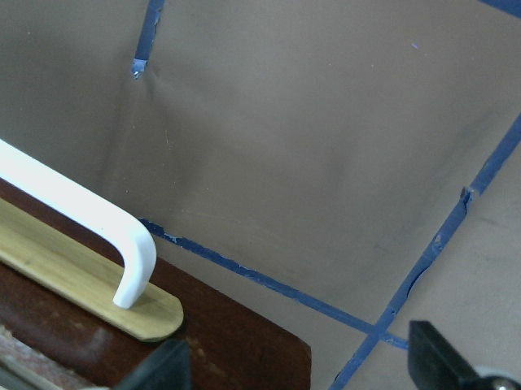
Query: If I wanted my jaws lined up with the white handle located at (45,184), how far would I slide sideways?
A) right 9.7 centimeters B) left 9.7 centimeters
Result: B
